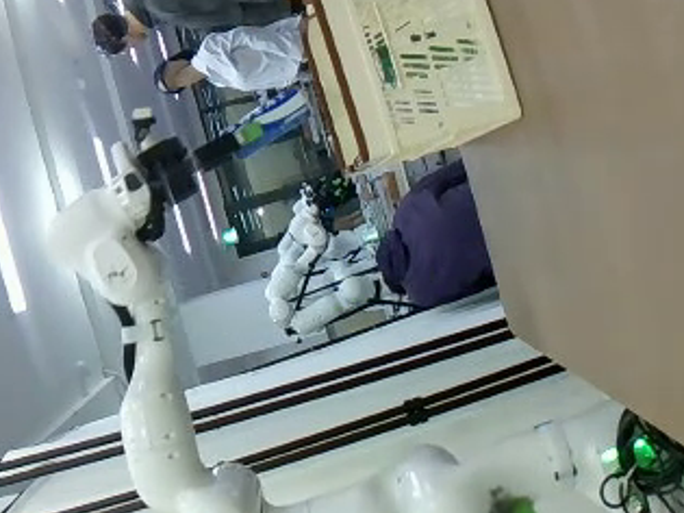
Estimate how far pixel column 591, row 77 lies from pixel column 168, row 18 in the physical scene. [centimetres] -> 247 centimetres
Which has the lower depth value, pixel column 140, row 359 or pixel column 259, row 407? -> Pixel column 140, row 359
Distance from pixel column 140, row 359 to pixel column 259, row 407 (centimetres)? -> 83 centimetres
